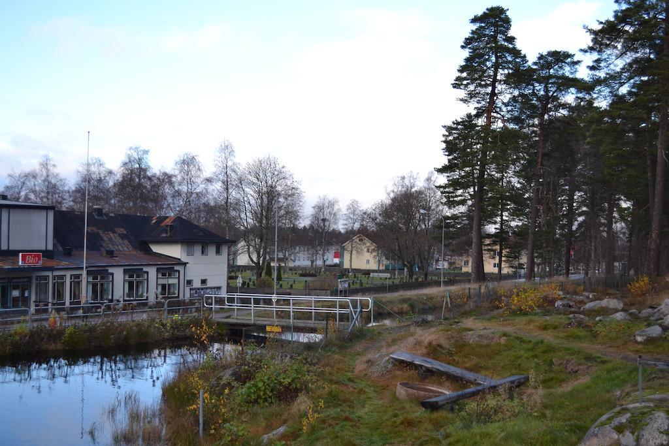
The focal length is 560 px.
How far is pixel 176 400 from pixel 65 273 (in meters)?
21.6

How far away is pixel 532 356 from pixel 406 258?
47676 millimetres

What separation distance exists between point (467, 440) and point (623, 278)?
22.5m

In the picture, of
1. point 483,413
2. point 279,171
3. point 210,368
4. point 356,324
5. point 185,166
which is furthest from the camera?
point 185,166

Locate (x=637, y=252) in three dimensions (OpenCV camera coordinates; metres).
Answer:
(21.04, 2.04, 38.53)

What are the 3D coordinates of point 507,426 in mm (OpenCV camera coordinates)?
(2667, 3135, 8547)

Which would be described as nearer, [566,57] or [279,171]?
[566,57]

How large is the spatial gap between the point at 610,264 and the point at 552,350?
121 feet

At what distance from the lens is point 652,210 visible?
31.7 meters

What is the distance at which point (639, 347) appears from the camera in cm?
1341

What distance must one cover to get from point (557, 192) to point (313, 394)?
3905cm

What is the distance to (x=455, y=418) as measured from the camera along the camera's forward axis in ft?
32.8

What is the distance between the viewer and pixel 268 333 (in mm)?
27797

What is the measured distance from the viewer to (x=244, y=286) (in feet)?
166

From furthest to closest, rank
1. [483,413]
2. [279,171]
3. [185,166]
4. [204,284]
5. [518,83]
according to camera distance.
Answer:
[185,166], [279,171], [204,284], [518,83], [483,413]

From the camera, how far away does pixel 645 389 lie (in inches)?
368

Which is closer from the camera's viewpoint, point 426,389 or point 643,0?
point 426,389

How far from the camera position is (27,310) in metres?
28.6

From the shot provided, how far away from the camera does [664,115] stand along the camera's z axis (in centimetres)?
2455

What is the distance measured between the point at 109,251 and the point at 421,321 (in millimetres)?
23930

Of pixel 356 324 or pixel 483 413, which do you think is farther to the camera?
pixel 356 324

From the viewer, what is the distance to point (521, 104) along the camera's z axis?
36.6 metres

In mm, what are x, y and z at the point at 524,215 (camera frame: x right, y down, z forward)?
(16084, -607, 46938)
